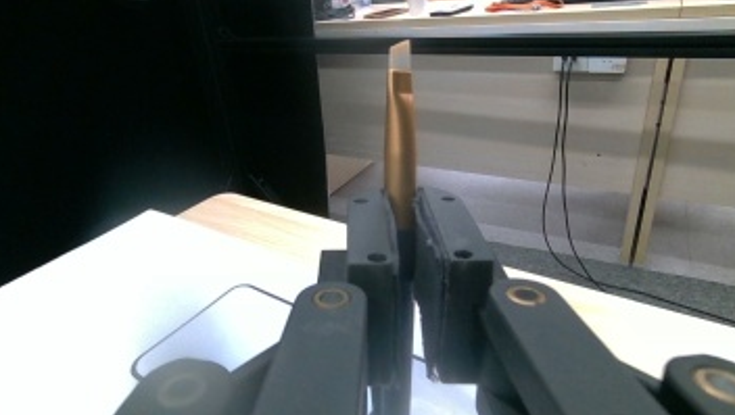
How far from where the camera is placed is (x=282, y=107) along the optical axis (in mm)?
1379

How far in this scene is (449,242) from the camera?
0.082 m

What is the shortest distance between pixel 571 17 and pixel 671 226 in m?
0.818

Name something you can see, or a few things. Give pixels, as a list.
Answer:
- thin brown stick [399, 138]

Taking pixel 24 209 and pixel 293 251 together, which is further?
pixel 24 209

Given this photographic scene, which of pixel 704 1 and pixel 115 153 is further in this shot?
pixel 115 153

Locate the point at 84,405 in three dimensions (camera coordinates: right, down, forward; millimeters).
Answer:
(-181, 127, 287)

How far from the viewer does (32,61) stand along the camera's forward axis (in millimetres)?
1048

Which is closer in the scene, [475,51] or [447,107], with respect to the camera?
[475,51]

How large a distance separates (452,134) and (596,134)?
422 mm

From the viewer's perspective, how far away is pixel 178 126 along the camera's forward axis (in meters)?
1.428

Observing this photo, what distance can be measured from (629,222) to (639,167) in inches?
6.92

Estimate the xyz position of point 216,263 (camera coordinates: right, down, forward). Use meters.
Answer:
(-0.139, 0.052, 0.416)

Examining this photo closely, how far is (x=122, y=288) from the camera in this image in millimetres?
394

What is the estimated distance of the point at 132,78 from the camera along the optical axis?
4.166 feet

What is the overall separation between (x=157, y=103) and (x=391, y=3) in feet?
3.753

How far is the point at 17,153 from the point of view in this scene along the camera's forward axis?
3.429 ft

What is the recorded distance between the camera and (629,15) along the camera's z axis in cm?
103.3
